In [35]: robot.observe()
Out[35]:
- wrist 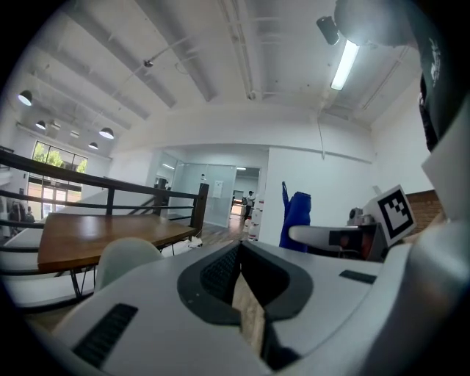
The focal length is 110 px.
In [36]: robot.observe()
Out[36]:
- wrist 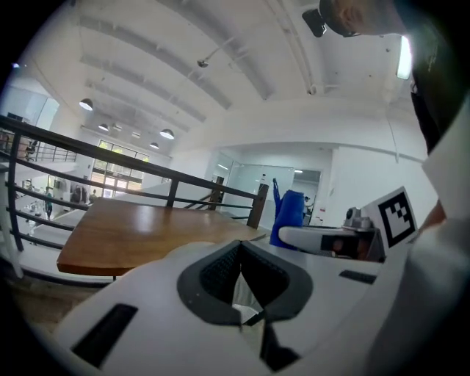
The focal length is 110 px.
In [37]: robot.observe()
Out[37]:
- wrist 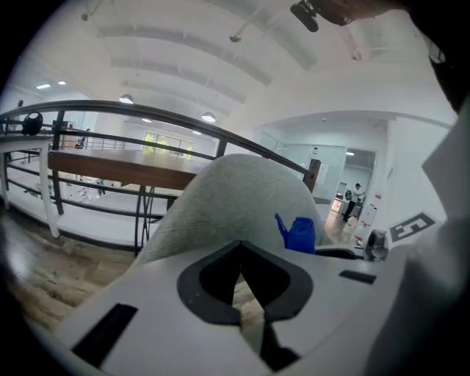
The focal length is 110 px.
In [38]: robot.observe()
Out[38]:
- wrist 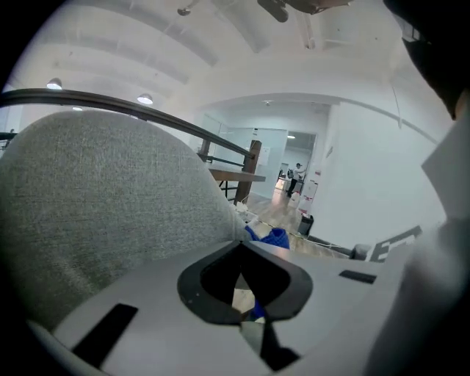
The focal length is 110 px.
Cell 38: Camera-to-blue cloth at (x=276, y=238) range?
0.4 ft
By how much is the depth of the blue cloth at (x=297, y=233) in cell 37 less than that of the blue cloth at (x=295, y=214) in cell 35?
0.1 ft
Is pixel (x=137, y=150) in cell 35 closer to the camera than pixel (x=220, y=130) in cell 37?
no
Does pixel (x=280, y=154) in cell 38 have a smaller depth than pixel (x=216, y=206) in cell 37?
no
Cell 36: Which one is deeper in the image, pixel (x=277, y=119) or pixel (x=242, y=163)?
pixel (x=242, y=163)
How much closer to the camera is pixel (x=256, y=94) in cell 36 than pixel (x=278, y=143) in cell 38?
3.1 ft
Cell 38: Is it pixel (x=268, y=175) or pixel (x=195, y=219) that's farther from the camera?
pixel (x=268, y=175)
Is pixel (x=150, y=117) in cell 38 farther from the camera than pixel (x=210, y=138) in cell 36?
no
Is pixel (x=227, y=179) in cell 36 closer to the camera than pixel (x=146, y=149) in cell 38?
no
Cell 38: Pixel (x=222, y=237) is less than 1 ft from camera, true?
yes
